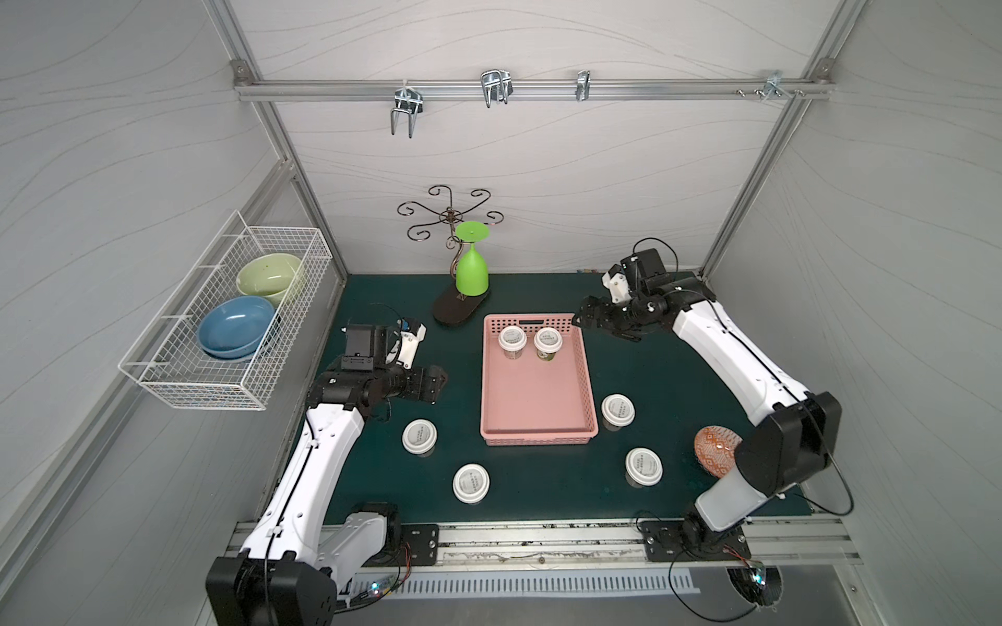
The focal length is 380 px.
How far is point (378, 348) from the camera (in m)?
0.620
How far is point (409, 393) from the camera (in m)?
0.692
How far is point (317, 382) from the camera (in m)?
0.533
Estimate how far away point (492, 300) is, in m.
1.181
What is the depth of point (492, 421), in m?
0.913
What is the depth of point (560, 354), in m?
1.032
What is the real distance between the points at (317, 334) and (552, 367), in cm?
69.1
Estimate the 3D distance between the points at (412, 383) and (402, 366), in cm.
3.7
